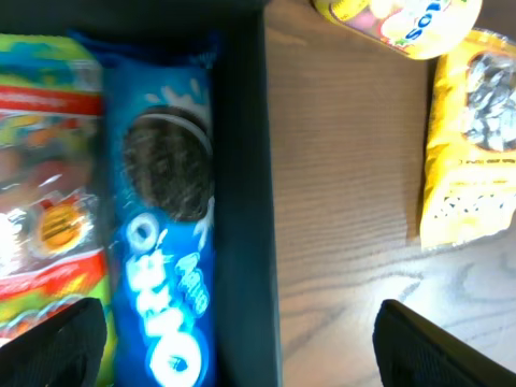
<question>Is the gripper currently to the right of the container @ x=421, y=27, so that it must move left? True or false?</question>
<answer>false</answer>
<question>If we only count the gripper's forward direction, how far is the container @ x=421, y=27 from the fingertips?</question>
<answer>roughly 0.164 m</answer>
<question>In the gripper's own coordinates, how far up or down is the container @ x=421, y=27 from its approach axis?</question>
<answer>0.071 m up</answer>
